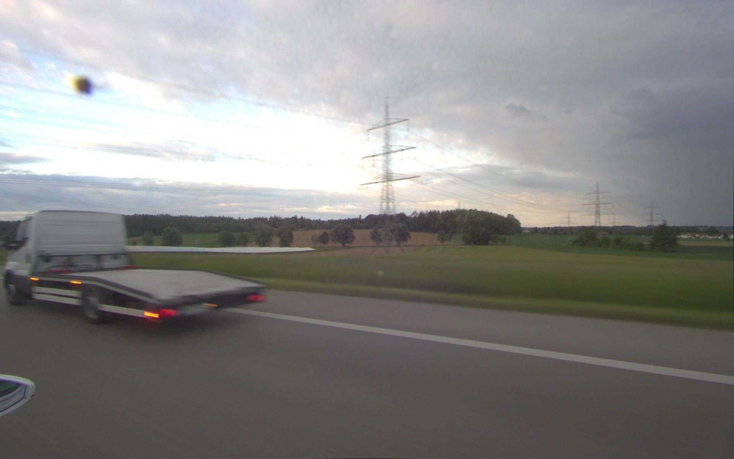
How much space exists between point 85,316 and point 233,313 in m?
4.19

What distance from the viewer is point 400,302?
9.26 meters

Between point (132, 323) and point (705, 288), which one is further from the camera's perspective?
point (705, 288)

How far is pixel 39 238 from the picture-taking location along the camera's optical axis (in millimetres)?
8269

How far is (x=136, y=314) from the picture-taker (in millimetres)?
5990

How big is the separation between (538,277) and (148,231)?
10.5 metres

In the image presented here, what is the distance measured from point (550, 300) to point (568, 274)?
1088mm

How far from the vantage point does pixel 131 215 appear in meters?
8.95

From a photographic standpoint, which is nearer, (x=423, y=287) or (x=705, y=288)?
(x=705, y=288)

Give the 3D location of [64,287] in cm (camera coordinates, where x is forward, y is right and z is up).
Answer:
(781, -632, -102)

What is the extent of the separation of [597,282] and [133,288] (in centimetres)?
1118

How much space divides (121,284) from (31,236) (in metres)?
3.90

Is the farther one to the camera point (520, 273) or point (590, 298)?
point (520, 273)

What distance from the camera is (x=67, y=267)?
782 cm

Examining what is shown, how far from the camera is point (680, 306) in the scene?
8154 millimetres

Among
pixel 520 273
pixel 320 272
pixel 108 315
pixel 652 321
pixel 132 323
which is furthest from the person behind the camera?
pixel 320 272

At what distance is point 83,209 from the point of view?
8.12 metres

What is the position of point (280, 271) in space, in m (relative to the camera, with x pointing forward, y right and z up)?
(14.92, -3.47, -1.33)

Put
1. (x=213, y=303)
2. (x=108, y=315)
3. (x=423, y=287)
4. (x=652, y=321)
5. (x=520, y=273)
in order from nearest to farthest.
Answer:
1. (x=213, y=303)
2. (x=652, y=321)
3. (x=108, y=315)
4. (x=520, y=273)
5. (x=423, y=287)

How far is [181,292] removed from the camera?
559cm

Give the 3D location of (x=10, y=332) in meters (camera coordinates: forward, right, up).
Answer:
(6.15, -5.85, -1.51)

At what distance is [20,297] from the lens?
984 centimetres

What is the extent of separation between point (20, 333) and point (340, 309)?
5.45 metres
